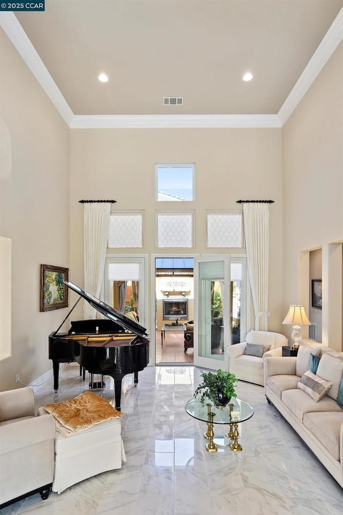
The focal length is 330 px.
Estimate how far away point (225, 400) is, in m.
3.57
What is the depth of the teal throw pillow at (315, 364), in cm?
413.7
